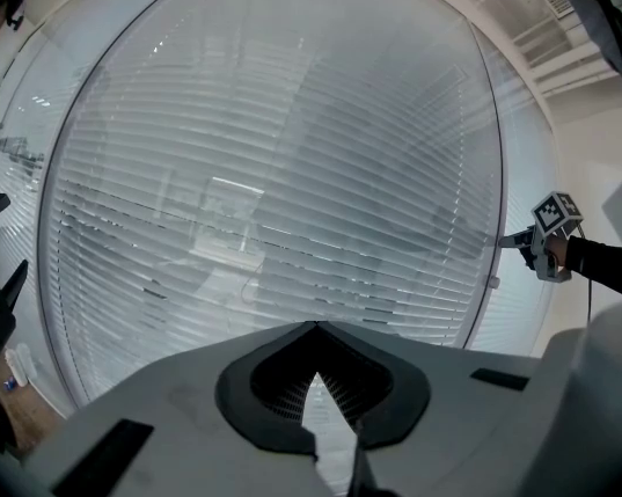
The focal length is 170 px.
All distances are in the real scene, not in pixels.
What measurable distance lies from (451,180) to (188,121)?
1.619 feet

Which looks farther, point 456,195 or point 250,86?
point 456,195

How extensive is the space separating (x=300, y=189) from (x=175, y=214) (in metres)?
0.19

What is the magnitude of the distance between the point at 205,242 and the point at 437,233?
0.40 m

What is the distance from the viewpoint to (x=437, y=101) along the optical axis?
256 mm

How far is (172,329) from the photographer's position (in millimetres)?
225

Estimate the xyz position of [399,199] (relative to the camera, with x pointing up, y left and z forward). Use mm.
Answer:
(81, -148, 268)

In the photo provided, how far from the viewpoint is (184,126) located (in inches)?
7.66

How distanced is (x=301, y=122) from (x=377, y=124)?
129 mm

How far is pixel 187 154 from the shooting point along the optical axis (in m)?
0.20

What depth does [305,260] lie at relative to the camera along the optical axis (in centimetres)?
25.4

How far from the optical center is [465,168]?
0.978 ft

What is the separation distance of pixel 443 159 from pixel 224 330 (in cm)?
50.3

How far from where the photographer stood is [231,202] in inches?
8.84

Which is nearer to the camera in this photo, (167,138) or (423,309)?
(167,138)

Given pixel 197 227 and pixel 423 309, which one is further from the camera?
pixel 423 309

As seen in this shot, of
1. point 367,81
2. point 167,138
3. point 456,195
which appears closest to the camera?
point 167,138

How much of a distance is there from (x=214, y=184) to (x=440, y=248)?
0.41 metres

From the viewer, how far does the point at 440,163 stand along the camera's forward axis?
0.28 metres

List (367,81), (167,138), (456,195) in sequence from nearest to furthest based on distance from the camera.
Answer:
(167,138), (367,81), (456,195)

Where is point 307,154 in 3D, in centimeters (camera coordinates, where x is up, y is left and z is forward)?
(13.6, 0.5, 23.3)

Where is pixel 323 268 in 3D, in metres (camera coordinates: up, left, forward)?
(-0.030, -0.019, 0.261)

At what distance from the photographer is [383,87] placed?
23.5 centimetres
